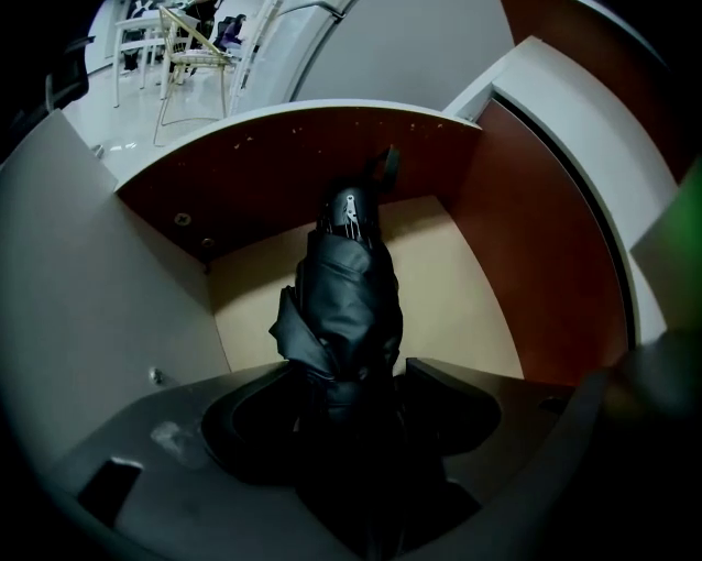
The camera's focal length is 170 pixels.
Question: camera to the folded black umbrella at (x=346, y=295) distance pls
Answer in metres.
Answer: The camera is 0.077 metres from the folded black umbrella at (x=346, y=295).

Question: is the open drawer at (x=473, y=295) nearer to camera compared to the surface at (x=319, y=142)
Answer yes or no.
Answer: no

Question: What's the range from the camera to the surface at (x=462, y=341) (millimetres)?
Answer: 141 millimetres or so.

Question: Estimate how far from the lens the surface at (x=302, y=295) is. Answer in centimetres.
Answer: Estimated at 8.5 centimetres.

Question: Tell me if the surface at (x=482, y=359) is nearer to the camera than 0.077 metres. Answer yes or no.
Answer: no

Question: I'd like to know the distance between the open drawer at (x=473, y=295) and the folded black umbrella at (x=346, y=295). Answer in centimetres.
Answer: ~15.9 centimetres

